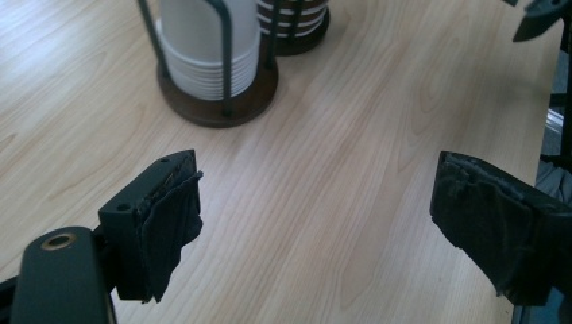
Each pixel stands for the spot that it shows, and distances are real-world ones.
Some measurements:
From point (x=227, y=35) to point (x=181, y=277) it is 16.3 centimetres.
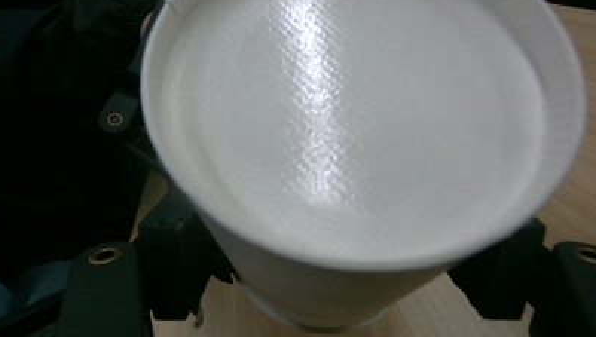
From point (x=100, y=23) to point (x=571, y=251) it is 28.6 centimetres.
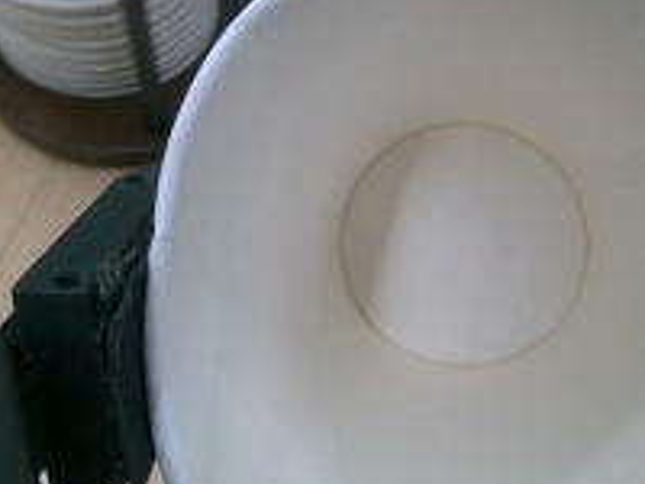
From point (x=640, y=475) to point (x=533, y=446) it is 1.6 centimetres.
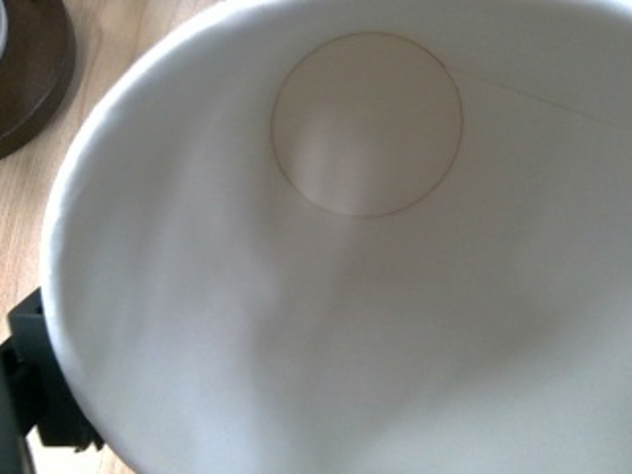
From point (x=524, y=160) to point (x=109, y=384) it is 8.8 centimetres.
